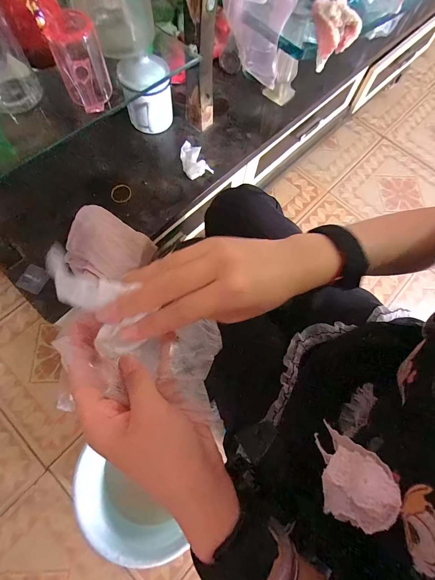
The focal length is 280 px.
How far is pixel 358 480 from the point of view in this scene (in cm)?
16.6

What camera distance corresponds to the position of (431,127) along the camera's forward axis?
130.3 cm

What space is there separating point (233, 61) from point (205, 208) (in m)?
0.420

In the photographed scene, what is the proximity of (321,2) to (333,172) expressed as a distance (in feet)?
2.225

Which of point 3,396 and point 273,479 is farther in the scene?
point 3,396

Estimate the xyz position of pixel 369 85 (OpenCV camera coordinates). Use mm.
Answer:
(532, -718, 985)

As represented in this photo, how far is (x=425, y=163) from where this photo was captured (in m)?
1.205

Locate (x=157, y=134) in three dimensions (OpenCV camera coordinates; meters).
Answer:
(-0.141, -0.368, 0.664)

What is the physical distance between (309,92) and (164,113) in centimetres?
39.9

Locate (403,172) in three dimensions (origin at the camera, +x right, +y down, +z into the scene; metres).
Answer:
(0.768, -0.483, 1.157)

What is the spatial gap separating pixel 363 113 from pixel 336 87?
58.8 cm

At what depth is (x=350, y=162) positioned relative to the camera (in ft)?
3.787

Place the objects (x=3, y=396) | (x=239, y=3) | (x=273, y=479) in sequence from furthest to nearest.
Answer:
(x=3, y=396) → (x=239, y=3) → (x=273, y=479)

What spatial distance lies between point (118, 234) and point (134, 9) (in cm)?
37.2

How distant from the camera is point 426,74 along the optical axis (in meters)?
1.418

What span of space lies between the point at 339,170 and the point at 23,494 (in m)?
1.450

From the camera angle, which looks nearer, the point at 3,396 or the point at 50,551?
the point at 50,551

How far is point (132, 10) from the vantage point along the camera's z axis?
46.9 centimetres

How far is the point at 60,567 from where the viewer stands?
65.4 cm

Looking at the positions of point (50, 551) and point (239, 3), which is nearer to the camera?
point (239, 3)

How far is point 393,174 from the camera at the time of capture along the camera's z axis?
3.765 ft

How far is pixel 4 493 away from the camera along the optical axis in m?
0.695

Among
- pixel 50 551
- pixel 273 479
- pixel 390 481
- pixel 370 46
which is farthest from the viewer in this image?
pixel 370 46
